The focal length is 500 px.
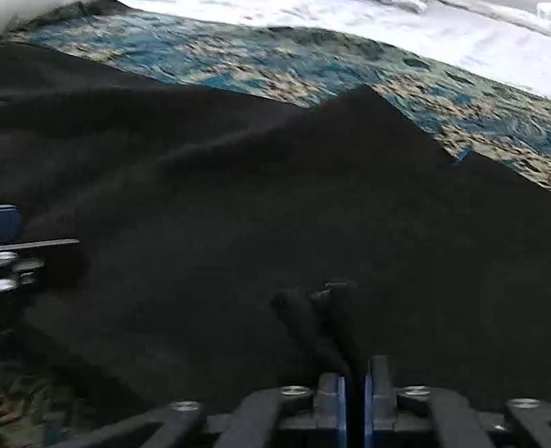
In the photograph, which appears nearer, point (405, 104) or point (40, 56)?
point (40, 56)

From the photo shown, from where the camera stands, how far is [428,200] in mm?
263

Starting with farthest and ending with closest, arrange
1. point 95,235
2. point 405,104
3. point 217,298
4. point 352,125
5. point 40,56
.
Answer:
point 405,104
point 40,56
point 352,125
point 95,235
point 217,298

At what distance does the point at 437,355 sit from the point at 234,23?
1.911 feet

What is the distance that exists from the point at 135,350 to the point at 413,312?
0.106 m

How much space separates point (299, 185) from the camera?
26.5 cm

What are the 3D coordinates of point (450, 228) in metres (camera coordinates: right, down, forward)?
(0.087, 0.002, 0.243)

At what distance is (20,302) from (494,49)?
2.524ft

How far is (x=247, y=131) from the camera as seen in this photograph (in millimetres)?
308

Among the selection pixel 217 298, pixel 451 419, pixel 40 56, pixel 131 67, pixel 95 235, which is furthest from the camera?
pixel 131 67

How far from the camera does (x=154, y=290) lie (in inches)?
7.61

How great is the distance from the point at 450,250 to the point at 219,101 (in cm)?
19.5

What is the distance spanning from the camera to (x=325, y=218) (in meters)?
0.241

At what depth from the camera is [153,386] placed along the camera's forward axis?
153 millimetres

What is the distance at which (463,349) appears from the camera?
176 millimetres

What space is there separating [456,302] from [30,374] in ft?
0.564

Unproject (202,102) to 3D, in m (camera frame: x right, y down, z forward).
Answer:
(-0.051, -0.083, 0.338)

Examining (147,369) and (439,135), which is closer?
(147,369)

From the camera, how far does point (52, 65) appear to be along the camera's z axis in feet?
1.166

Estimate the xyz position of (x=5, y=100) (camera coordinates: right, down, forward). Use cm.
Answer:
(-19.8, -8.9, 32.1)

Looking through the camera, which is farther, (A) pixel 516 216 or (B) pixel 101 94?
(B) pixel 101 94

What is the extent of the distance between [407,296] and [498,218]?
0.093m

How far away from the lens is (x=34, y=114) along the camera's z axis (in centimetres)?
30.7
